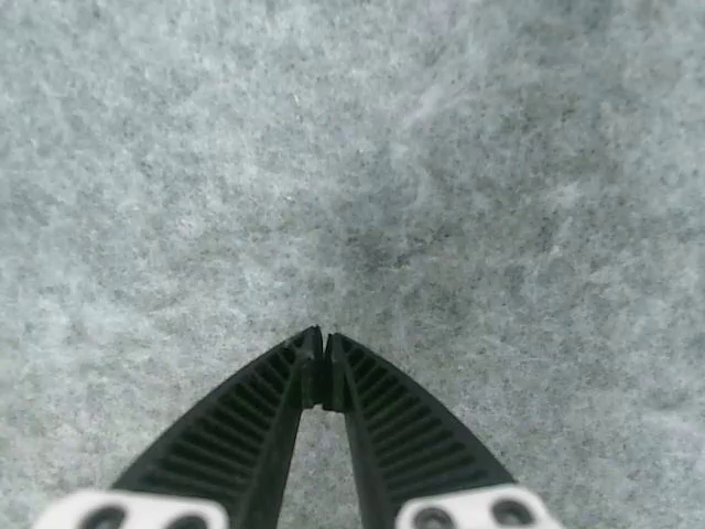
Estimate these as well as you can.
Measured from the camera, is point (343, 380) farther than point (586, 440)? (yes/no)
no
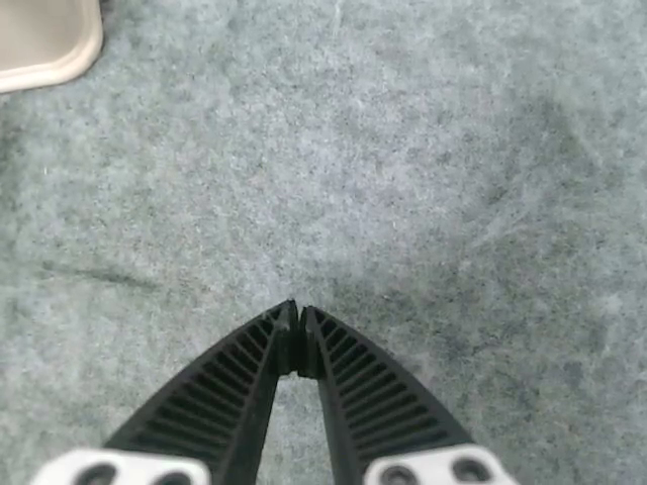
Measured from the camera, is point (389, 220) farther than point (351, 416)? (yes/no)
yes
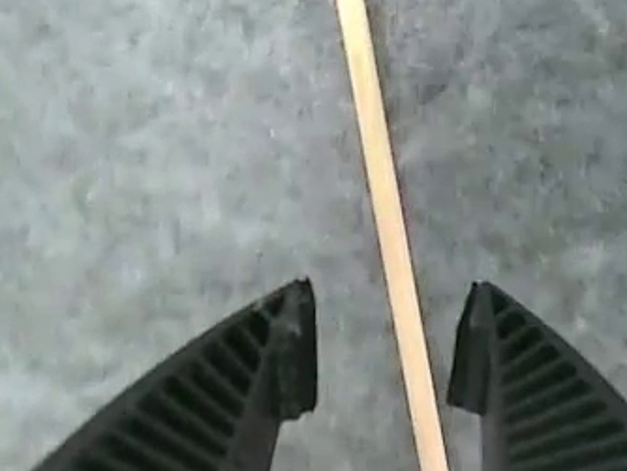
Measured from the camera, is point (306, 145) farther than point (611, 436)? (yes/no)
yes
